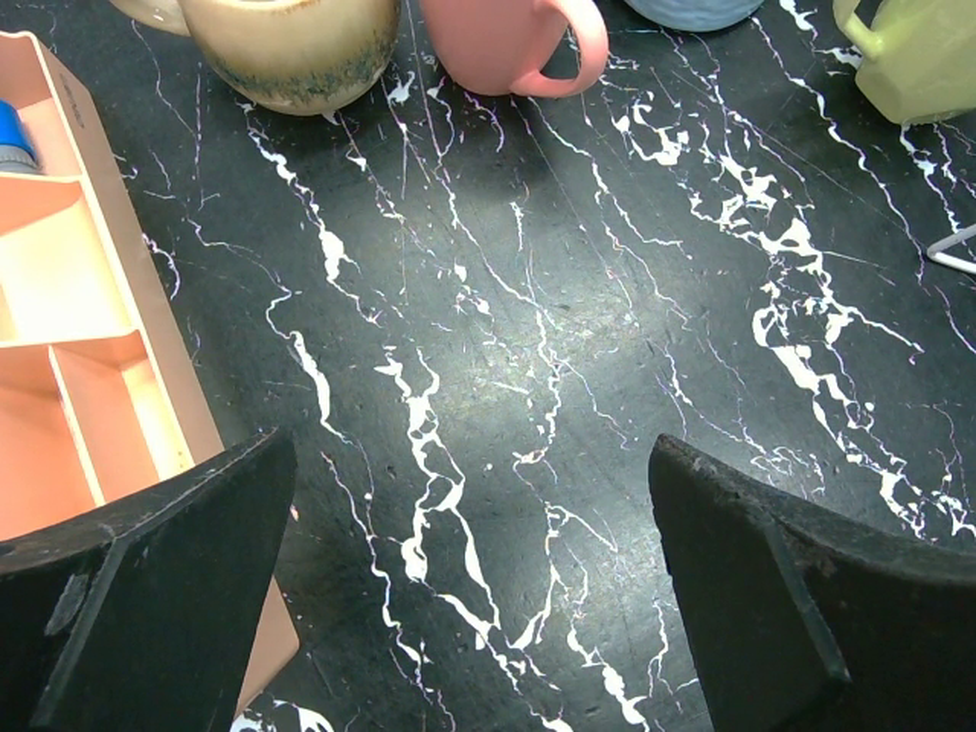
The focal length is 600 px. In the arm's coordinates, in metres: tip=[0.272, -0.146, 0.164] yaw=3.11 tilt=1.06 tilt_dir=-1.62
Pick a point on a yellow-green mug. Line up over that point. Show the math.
Yellow-green mug: at (917, 75)
Going straight down, the gripper lands at: (462, 466)
Gap right in the picture ~ 0.220 m
Gap up in the picture ~ 0.189 m
Picture right, in the arm's axes = (cos(yaw), sin(yaw)) = (cos(3.11), sin(3.11)) = (-1.000, 0.032)
Picture up, in the arm's axes = (-sin(yaw), cos(yaw)) = (-0.032, -1.000)
Move = gap right * picture right + gap up * picture up = 0.220 * (-1.000, 0.032) + 0.189 * (-0.032, -1.000) = (-0.226, -0.182) m
Target = tip + move = (0.272, -0.146) + (-0.226, -0.182) = (0.046, -0.328) m
Length of the move = sqrt((-0.226)**2 + (-0.182)**2) = 0.290 m
Lined up before the move (within 0.02 m)? 0.290 >= 0.02, so no
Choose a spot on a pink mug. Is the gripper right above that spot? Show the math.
Pink mug: at (493, 44)
Going straight down, the gripper lands at: (462, 466)
Gap right in the picture ~ 0.011 m
Gap up in the picture ~ 0.190 m
Picture right, in the arm's axes = (cos(yaw), sin(yaw)) = (cos(3.11), sin(3.11)) = (-1.000, 0.032)
Picture up, in the arm's axes = (-sin(yaw), cos(yaw)) = (-0.032, -1.000)
Move = gap right * picture right + gap up * picture up = 0.011 * (-1.000, 0.032) + 0.190 * (-0.032, -1.000) = (-0.017, -0.190) m
Target = tip + move = (0.272, -0.146) + (-0.017, -0.190) = (0.255, -0.336) m
Length of the move = sqrt((-0.017)**2 + (-0.190)**2) = 0.191 m
Lined up (within 0.02 m)? 0.191 >= 0.02, so no
